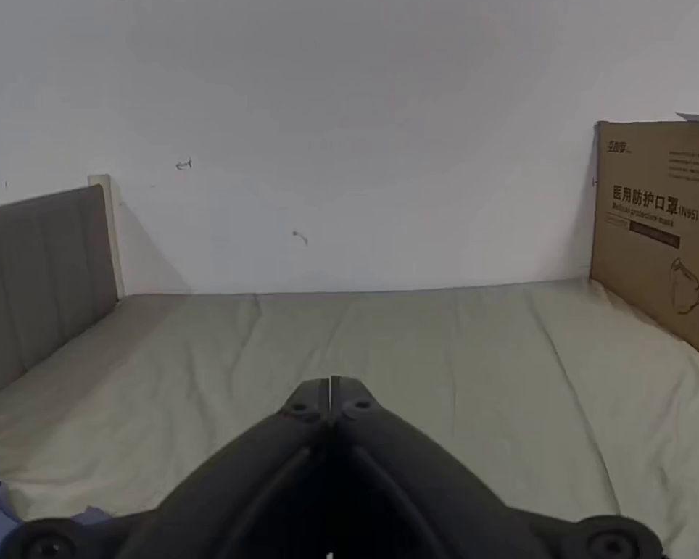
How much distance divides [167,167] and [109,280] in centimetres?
38.1

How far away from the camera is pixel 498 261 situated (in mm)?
1205

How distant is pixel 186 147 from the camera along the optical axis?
3.545 ft

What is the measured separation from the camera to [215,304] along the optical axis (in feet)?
3.679

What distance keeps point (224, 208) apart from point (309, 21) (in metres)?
0.588

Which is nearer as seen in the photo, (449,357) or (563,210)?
(449,357)

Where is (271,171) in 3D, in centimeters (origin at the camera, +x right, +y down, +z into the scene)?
(-21.8, -30.0, 111.0)

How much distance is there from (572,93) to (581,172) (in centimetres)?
24.3

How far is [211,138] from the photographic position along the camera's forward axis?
1073mm

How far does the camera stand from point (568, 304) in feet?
3.393

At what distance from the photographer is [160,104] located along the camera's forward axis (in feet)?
3.399

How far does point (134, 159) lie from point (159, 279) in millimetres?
382

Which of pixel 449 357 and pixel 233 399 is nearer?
pixel 233 399

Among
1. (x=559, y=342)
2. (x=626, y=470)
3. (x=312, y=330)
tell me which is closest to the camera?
(x=626, y=470)

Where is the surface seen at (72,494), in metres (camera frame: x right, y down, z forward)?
(-0.365, 0.311, 0.437)

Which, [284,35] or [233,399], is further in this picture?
[284,35]

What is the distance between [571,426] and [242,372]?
0.594 metres

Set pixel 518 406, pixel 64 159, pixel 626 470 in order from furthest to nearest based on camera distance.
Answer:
pixel 64 159, pixel 518 406, pixel 626 470

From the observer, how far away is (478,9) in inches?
37.70

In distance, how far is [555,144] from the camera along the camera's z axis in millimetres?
1092

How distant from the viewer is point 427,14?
0.966 meters

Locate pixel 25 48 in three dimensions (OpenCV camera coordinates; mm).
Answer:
(-1099, -735, 941)

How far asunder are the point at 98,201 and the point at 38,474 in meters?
0.822
